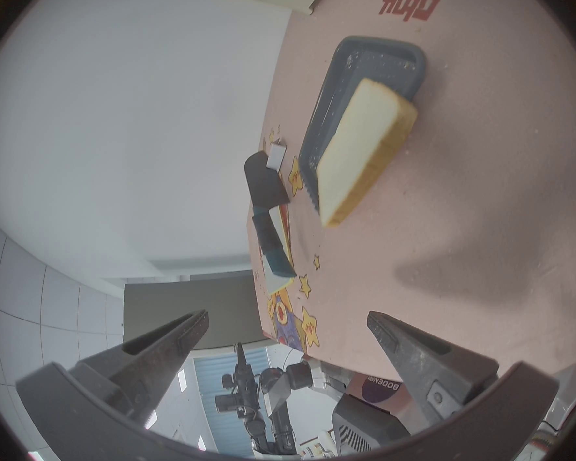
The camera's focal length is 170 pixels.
(1) Estimate depth: the surface at (x=386, y=230).
Solution: 0.111m
(2) Seen from the camera, which is farther off, the surface at (x=205, y=101) or the surface at (x=243, y=240)?
Solution: the surface at (x=243, y=240)
(3) Give me the depth of the surface at (x=261, y=122).
Solution: 0.465m
(4) Which lies at the greater depth: the surface at (x=288, y=146) or the surface at (x=437, y=285)?
Solution: the surface at (x=288, y=146)
(5) Could you estimate how far the surface at (x=427, y=345) is from the camera?
Solution: 0.048m
